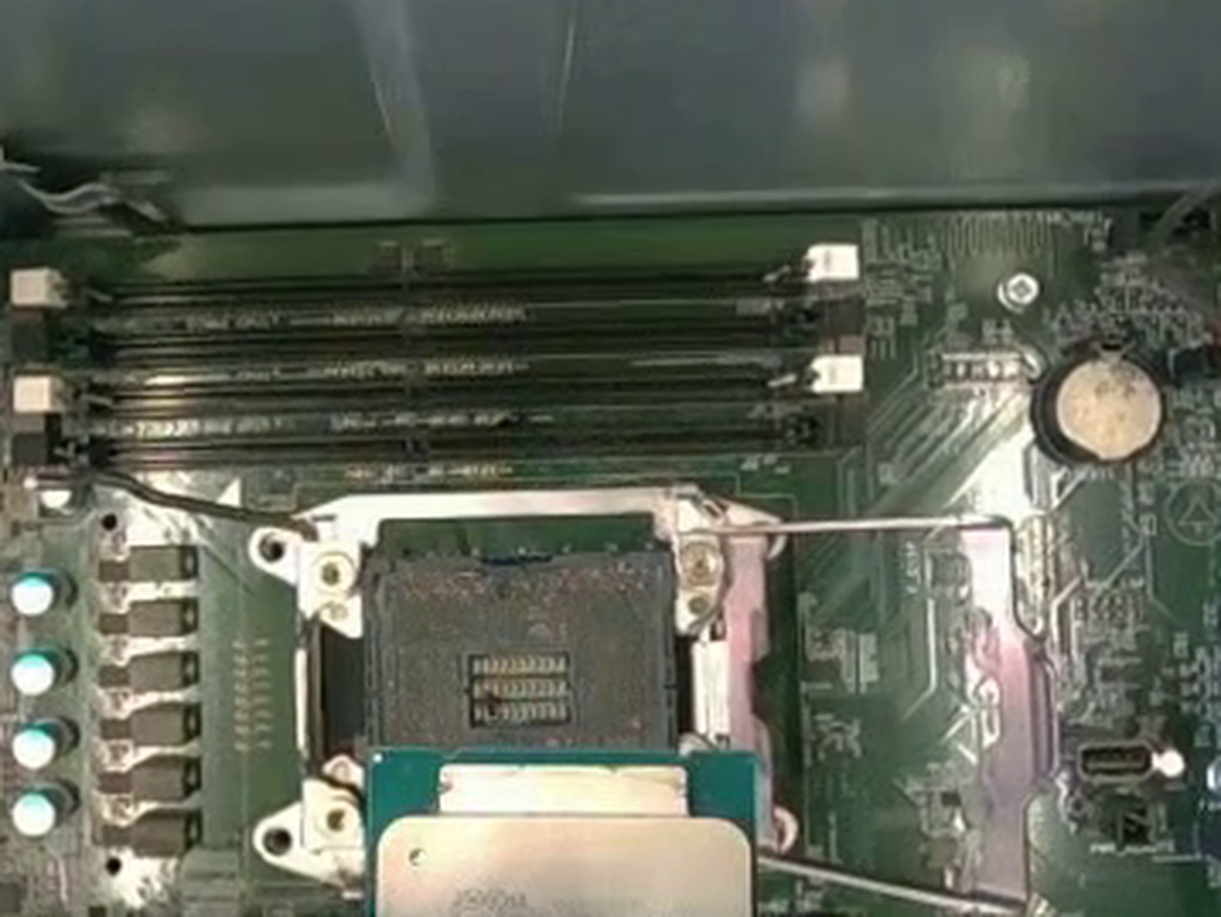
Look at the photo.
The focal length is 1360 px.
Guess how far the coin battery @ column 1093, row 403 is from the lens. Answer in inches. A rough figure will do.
10 inches

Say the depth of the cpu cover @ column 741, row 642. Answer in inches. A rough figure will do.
10 inches

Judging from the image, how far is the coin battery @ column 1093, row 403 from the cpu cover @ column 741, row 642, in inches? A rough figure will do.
3 inches

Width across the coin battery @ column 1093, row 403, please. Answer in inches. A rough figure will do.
1 inch

